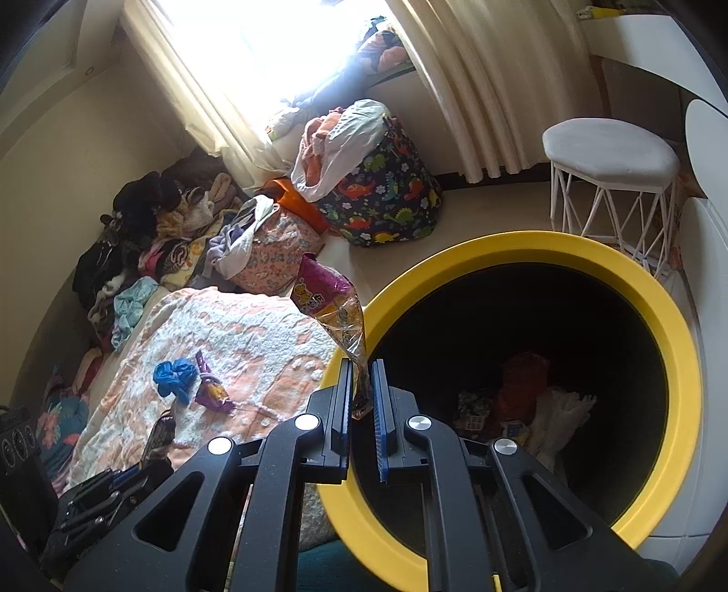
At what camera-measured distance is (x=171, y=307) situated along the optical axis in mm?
644

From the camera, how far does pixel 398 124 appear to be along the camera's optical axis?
38.83 inches

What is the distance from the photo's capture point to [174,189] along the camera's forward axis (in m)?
1.34

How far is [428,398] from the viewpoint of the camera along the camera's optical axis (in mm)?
281

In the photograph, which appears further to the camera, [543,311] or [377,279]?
[377,279]

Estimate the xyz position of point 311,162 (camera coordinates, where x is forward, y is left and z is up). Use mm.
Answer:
(1011, 201, 546)

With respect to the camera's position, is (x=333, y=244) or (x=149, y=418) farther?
(x=333, y=244)

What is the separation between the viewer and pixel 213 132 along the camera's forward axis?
4.686 ft

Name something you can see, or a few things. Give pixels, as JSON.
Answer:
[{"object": "white stool", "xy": [610, 173]}]

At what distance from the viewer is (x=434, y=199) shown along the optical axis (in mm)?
1149

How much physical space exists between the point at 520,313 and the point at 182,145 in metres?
2.61

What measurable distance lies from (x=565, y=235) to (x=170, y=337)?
2.182 ft

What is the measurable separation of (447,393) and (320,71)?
5.101 ft

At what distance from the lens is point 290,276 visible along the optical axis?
1.44 metres

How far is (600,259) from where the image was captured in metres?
0.15

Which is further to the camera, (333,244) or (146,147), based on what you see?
(146,147)

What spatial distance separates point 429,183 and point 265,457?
4.042ft

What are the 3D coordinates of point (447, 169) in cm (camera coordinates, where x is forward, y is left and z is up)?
(117.6, -40.0, 61.3)
